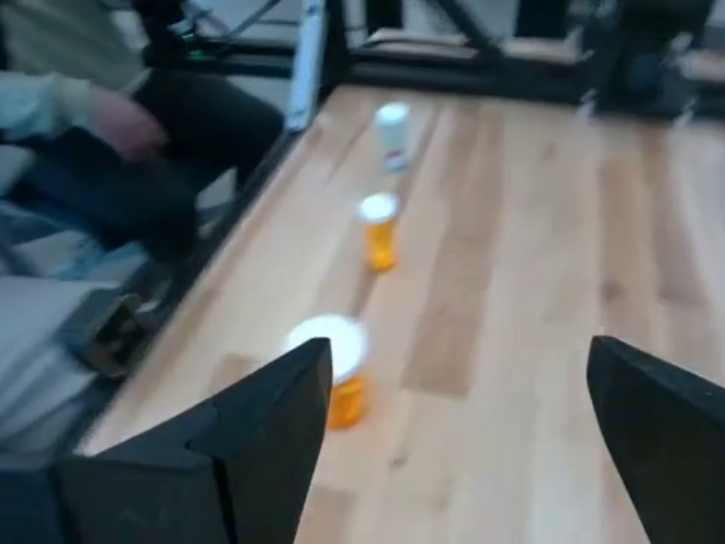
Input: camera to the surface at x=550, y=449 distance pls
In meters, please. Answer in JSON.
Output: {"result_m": 0.291}
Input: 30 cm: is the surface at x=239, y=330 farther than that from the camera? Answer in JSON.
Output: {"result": true}
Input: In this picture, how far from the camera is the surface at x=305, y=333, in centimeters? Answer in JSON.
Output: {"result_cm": 28.9}
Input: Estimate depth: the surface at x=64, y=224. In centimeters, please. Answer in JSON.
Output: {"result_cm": 109.5}
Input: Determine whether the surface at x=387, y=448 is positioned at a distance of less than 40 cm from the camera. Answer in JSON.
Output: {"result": true}
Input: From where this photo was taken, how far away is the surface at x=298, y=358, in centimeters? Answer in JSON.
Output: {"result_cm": 9.4}
